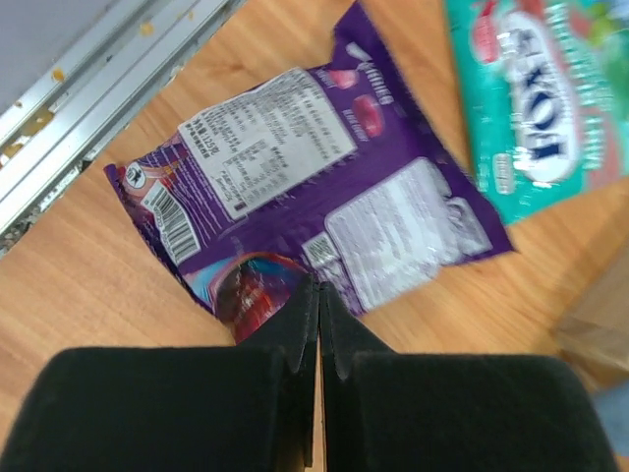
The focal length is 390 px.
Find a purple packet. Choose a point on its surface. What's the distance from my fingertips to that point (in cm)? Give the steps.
Where the fingertips would meet: pixel (318, 287), depth: about 14.9 cm
Purple packet: pixel (319, 172), depth: about 15.9 cm
Forward = object depth - fingertip depth = 15.9 - 14.9 = 1.0 cm
Right of the fingertips: about 0.0 cm
Down from the fingertips: about -4.6 cm
Straight-line distance = sqrt(forward^2 + right^2 + down^2) = sqrt(1.0^2 + 0.0^2 + (-4.6)^2) = 4.7 cm
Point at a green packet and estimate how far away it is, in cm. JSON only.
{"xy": [543, 63], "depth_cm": 21.0}
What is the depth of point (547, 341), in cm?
25.3
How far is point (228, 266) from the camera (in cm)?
15.7
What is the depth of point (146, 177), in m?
0.157
